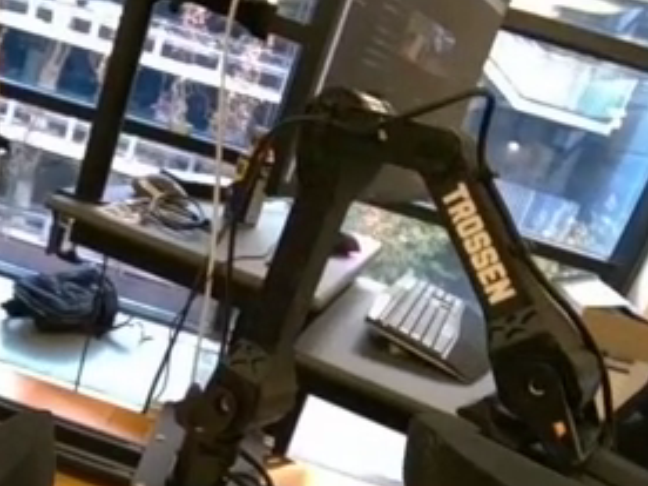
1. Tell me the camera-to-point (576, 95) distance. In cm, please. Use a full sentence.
The range from the camera to point (576, 95) is 361.3 centimeters.
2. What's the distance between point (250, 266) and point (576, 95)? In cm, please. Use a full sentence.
Point (250, 266) and point (576, 95) are 280.1 centimeters apart.
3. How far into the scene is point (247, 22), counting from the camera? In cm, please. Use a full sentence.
From where the picture was taken, point (247, 22) is about 125.4 centimeters away.
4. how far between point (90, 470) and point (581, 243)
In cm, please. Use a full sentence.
Measured point to point, point (90, 470) and point (581, 243) are 333.8 centimeters apart.
